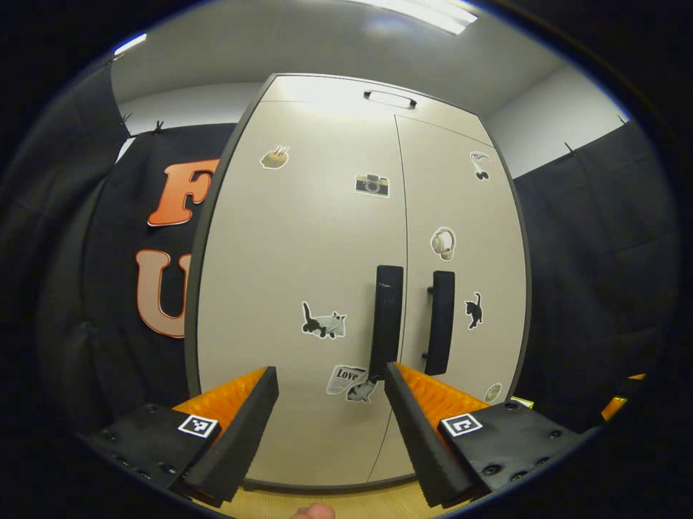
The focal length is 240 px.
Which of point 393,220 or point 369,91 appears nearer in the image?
point 393,220

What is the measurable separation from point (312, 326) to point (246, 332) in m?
0.076

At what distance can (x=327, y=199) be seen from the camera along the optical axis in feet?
0.904

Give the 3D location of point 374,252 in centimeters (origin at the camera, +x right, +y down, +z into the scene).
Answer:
(3.3, -0.9, 27.0)

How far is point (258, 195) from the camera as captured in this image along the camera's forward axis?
263 millimetres

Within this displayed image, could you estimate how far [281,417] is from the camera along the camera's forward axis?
21.3 cm

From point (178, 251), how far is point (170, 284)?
12.8 centimetres

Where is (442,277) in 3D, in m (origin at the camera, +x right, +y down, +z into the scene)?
(0.107, 0.022, 0.239)

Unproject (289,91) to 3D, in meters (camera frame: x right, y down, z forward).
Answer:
(-0.101, -0.368, 0.322)

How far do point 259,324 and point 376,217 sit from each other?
20.0 centimetres

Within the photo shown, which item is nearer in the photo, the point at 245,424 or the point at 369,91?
the point at 245,424

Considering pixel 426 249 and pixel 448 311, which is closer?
pixel 448 311

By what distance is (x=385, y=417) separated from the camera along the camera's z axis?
23.3cm

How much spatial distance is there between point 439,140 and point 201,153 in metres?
0.853

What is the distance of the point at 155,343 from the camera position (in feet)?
1.796

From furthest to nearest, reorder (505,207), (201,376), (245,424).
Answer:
(505,207), (201,376), (245,424)

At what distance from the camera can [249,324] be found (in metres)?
0.232

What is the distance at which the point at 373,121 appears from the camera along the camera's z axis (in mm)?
322

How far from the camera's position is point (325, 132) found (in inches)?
11.83

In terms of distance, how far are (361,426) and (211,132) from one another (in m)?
1.169

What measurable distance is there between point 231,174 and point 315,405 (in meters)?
0.353

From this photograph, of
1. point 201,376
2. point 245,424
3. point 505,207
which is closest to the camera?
point 245,424

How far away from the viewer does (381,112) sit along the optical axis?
1.089 ft
